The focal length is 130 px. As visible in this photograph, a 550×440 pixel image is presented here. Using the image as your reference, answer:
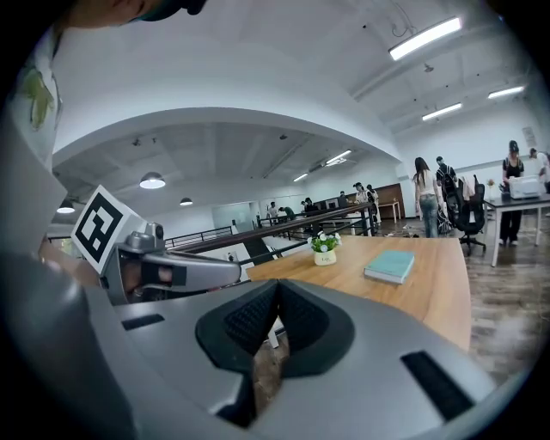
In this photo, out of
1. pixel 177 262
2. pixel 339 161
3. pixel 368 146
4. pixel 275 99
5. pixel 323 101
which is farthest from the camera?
pixel 339 161

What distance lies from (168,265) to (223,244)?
2.861 ft

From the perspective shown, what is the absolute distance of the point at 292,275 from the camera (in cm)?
61.8

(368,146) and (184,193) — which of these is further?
(184,193)

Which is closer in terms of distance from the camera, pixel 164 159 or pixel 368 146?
pixel 368 146

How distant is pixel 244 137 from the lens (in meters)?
3.228

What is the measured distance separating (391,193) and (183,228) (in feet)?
26.572

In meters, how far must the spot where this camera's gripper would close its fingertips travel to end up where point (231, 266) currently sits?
0.053

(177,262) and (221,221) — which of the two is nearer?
(177,262)

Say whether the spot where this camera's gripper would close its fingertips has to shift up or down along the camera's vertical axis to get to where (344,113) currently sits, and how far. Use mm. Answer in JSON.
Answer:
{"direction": "up", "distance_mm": 1840}

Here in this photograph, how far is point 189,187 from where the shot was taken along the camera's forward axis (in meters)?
4.708

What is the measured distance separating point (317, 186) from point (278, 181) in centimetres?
177.3

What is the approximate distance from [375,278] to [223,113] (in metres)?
1.599

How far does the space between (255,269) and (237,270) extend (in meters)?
0.685

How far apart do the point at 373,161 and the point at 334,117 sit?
12.557 feet

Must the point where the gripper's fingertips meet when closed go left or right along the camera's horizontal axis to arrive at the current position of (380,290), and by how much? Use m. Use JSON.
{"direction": "right", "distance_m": 0.361}

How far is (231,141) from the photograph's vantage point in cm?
324.6

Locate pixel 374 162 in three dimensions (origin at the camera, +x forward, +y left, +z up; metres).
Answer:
(4.075, -3.650, 2.098)

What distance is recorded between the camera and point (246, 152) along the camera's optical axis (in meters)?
4.002

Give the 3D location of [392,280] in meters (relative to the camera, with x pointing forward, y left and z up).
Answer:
(0.344, -0.403, -0.224)

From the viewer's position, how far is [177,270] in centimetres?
9.6

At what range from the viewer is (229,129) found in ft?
8.975

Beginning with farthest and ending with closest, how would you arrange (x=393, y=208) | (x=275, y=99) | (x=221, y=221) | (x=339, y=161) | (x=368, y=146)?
(x=221, y=221) → (x=339, y=161) → (x=393, y=208) → (x=368, y=146) → (x=275, y=99)

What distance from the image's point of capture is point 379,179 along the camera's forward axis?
4.030 m

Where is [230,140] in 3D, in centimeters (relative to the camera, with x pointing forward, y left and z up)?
(318.7, 134.1, 216.0)

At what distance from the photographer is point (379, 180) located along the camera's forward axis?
4.033 m

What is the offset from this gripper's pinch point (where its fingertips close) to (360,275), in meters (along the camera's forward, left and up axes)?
(0.369, -0.358, -0.196)
